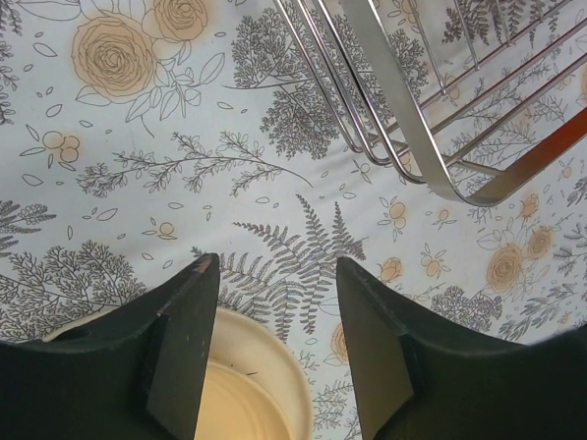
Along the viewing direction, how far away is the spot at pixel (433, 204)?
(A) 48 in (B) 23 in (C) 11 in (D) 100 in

C

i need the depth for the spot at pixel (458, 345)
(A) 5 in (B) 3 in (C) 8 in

B

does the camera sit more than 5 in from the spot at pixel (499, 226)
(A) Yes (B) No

A

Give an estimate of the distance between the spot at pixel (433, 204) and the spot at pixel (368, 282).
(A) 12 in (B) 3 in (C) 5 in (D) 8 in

D

